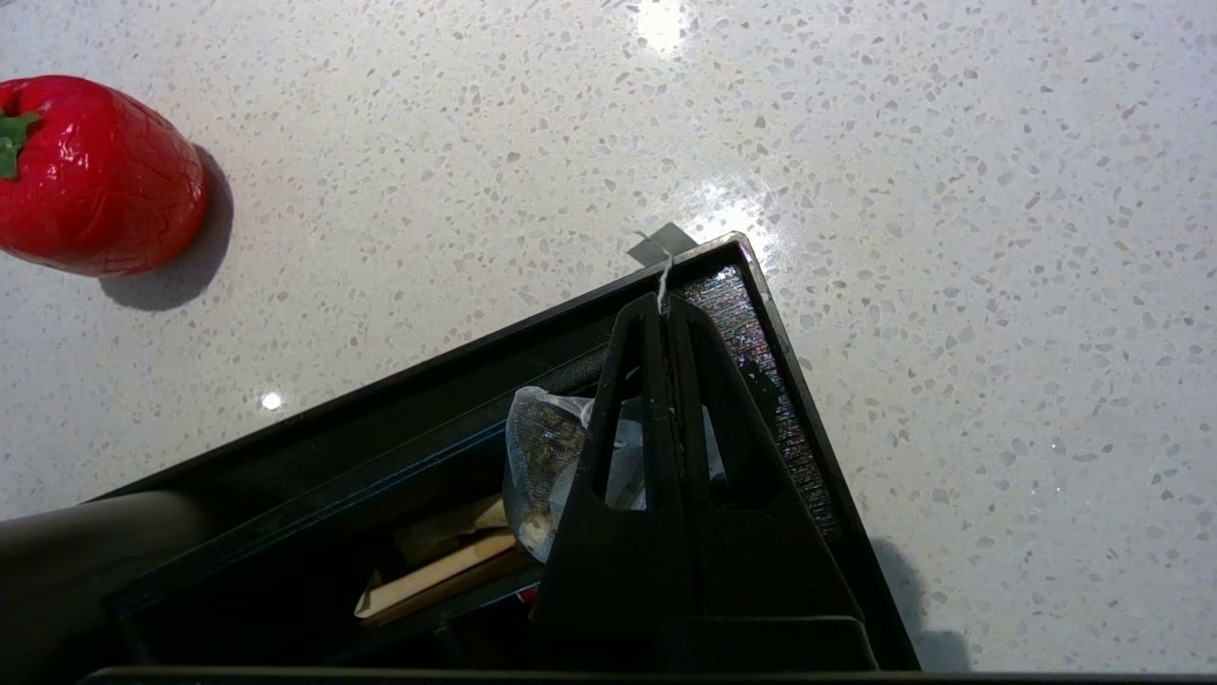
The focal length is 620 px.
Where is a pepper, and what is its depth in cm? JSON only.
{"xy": [96, 176], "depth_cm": 20.4}
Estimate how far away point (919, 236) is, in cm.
19.5
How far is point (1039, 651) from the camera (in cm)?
18.6
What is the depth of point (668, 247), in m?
0.213
